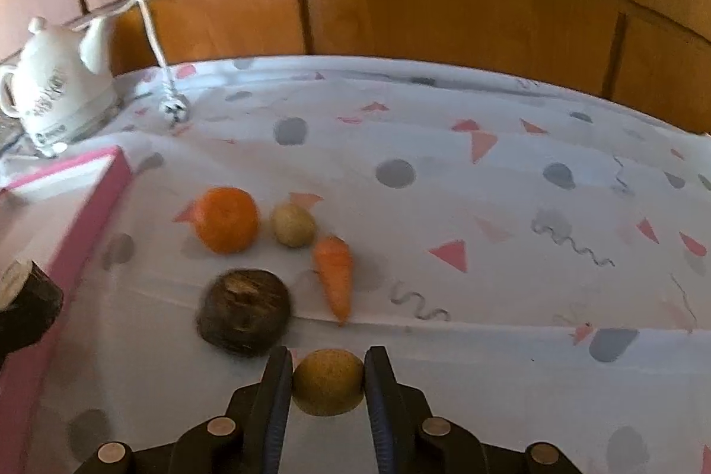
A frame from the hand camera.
Input: Cutting away the image from the bottom up, is the small yellow fruit at pixel (x=293, y=226) gone before the small yellow-brown fruit at pixel (x=330, y=377)?
Output: no
Input: If the carrot at pixel (x=330, y=255) were moved to exactly where the small yellow-brown fruit at pixel (x=330, y=377) is, would it look bigger in the photo?
Output: yes
